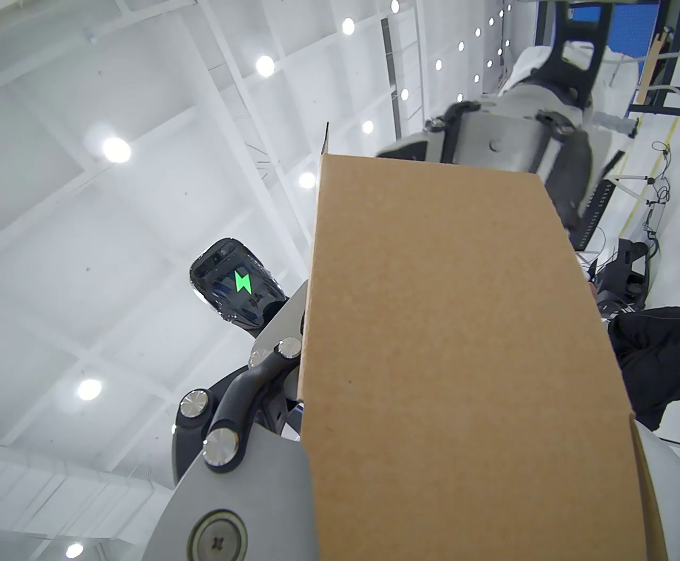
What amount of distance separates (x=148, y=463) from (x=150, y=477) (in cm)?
37.7

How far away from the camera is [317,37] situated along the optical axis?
3.738 m

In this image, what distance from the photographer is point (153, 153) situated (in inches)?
126.53

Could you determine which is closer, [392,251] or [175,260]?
[392,251]

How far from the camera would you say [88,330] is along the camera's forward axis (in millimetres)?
3479

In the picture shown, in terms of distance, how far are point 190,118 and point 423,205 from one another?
4179mm

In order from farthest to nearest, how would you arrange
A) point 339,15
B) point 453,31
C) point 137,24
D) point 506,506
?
1. point 453,31
2. point 339,15
3. point 137,24
4. point 506,506

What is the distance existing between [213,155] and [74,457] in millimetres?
5273

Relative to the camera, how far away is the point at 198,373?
4.325 meters

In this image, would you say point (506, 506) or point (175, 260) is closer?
point (506, 506)

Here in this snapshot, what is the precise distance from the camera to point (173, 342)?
13.302 feet

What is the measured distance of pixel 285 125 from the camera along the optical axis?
3890 millimetres

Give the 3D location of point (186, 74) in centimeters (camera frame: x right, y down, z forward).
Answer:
(-174.6, -241.2, 302.5)

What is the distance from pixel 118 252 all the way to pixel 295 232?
2.556 meters

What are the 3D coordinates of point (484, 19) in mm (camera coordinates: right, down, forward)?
(3540, -5599, 5153)

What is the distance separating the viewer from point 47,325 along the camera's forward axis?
10.515 feet

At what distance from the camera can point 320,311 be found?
6.1 cm

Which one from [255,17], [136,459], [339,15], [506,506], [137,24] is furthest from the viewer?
[136,459]

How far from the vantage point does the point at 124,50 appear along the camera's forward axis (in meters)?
2.683

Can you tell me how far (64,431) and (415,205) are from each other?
5860 millimetres

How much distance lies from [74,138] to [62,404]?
371.4 centimetres

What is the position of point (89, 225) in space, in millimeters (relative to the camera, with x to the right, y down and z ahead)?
(-3055, -558, 3149)

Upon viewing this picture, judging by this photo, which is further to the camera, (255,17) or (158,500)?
(158,500)
